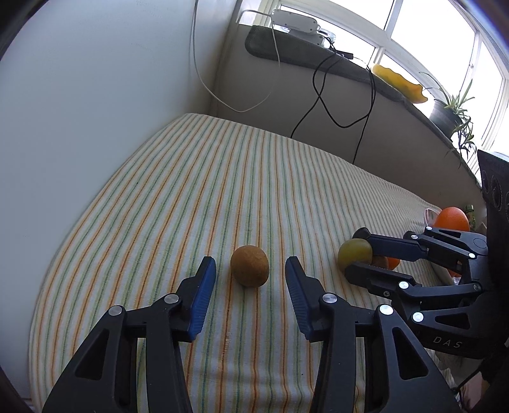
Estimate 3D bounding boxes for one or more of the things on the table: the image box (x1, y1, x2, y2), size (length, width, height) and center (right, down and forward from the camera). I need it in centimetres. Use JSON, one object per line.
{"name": "brown round fruit", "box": [230, 245, 269, 287], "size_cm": [2.2, 2.1, 2.1], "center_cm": [-0.4, 4.0, 12.0]}

